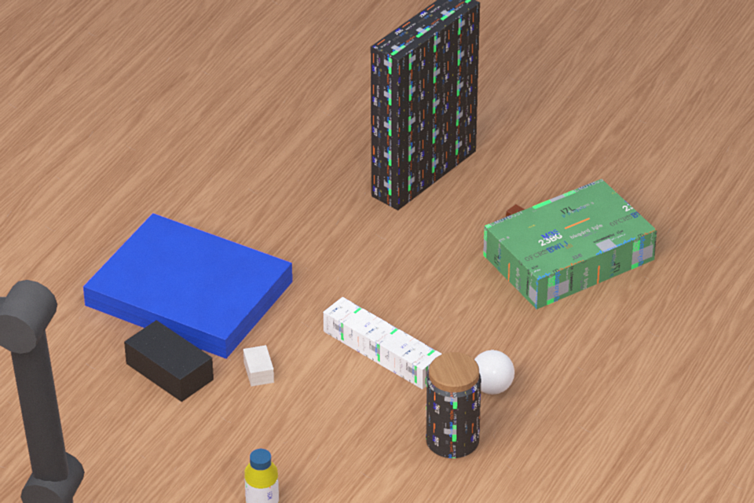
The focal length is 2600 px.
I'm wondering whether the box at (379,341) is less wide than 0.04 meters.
No.
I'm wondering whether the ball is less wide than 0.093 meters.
Yes.
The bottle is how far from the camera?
3.61 meters.
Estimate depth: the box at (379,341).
3.87 meters.
